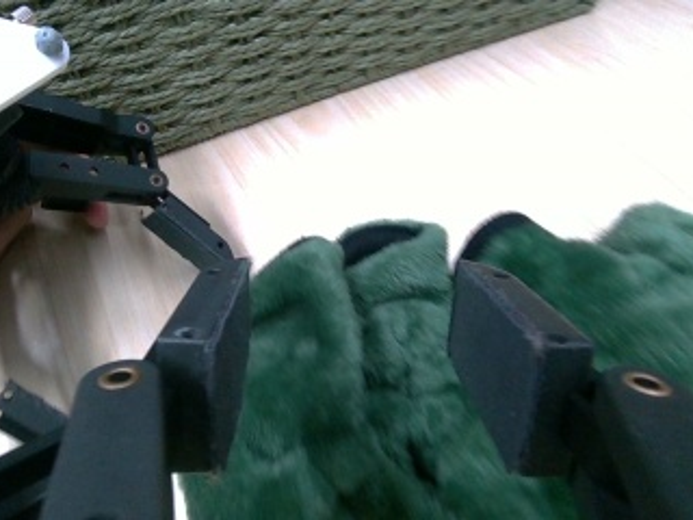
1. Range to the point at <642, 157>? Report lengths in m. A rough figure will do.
0.25 m
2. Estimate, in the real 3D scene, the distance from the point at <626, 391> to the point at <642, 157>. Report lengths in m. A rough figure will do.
0.22 m
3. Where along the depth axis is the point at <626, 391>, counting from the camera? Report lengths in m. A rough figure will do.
0.07 m
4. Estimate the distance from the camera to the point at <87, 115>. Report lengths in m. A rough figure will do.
0.17 m
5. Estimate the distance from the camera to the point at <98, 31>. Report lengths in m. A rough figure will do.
0.19 m
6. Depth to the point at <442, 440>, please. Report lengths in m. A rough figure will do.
0.15 m
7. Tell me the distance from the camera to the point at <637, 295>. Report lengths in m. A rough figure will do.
0.13 m
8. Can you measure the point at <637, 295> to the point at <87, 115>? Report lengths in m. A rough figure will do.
0.19 m
